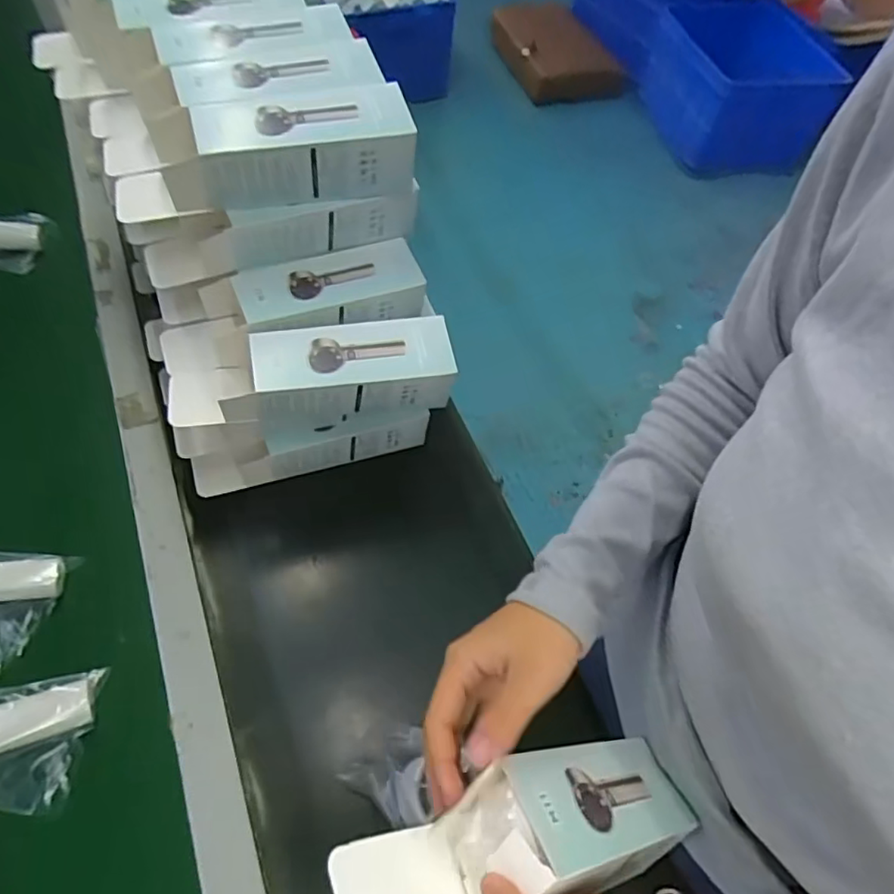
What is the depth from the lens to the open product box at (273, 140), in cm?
46.6
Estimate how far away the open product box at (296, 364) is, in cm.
49.9
